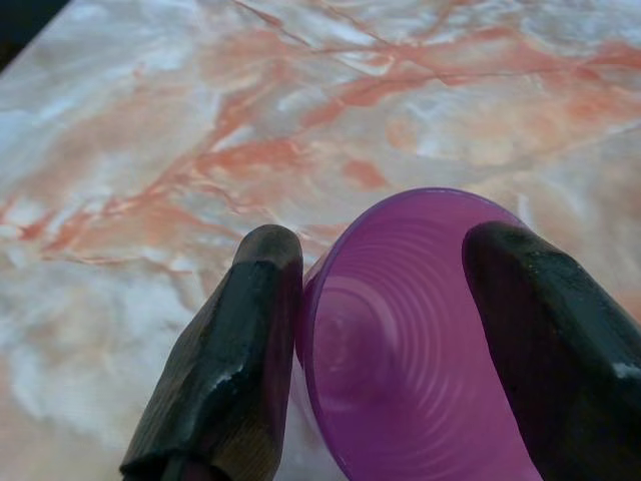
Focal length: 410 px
Q: From where this photo was taken, how far away is the point at (582, 123)?
A: Approx. 281 mm.
Q: In terms of distance from the camera, does the point at (144, 175) exceed the purple cup at pixel (410, 330)? (yes/no)
A: Yes.
Q: How far is the point at (407, 124) from me, looking through this camera?
A: Approx. 268 mm.
Q: Camera-to-point at (509, 176) range?
A: Approx. 247 mm.
Q: Please tell me the depth of the point at (627, 81) as seen from the camera.
A: Approx. 314 mm.
Q: Depth reading at the point at (496, 153)?
A: Approx. 258 mm.
